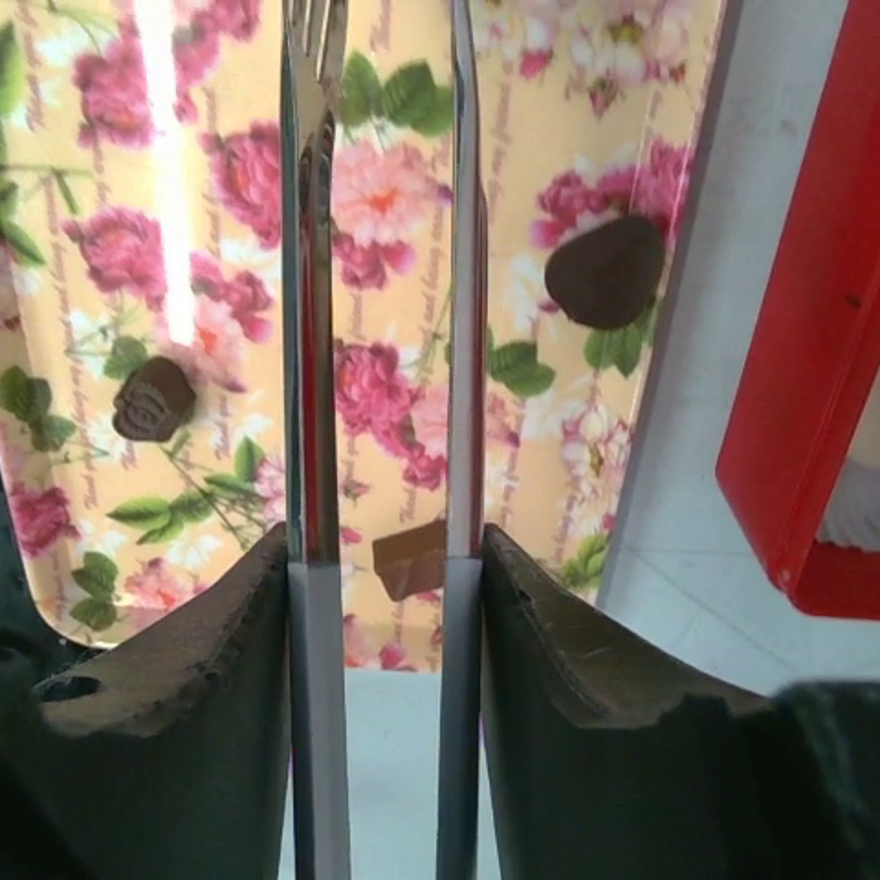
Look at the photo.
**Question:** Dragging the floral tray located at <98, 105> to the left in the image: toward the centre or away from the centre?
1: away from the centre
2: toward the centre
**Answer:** 1

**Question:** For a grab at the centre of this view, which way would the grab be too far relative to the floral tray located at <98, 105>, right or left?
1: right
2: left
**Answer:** 1

